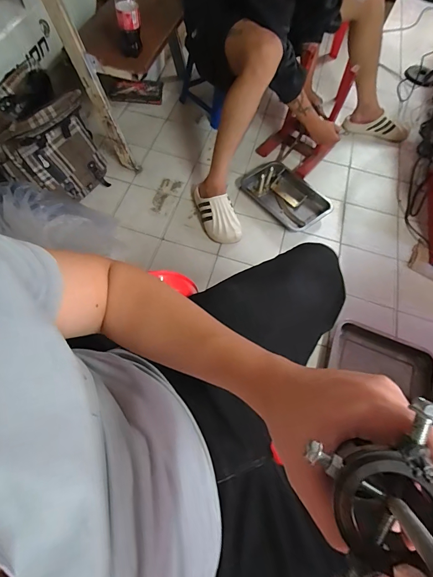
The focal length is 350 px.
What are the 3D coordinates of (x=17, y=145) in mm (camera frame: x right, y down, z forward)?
(-563, -407, 915)

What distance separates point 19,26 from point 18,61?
0.139 m

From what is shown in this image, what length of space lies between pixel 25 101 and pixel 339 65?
1466 millimetres

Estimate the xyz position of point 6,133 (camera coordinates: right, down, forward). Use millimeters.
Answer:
(-544, -401, 831)

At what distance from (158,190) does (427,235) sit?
95.8 cm

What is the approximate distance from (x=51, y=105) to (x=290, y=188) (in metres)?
0.846

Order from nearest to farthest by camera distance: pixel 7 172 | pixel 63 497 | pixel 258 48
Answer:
pixel 63 497 < pixel 258 48 < pixel 7 172

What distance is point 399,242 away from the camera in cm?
124.5

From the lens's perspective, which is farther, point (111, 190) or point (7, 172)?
point (111, 190)

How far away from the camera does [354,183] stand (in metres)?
1.344

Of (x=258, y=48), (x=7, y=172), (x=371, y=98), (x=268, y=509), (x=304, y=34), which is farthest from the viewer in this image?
(x=371, y=98)

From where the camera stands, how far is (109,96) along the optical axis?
1326mm

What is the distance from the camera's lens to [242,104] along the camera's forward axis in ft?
3.148

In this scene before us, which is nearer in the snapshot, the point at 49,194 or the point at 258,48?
the point at 258,48

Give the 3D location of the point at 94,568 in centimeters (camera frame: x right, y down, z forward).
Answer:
(-6.6, 15.0, 19.3)

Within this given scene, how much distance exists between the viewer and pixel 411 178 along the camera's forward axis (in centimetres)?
136.2

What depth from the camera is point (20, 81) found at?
88.0 cm

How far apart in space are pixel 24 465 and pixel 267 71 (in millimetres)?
1004

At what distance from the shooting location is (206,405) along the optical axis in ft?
1.435

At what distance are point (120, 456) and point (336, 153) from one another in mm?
1418

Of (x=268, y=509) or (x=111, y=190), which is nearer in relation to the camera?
(x=268, y=509)

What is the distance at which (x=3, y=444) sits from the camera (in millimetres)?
177

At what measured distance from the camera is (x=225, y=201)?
1131 mm
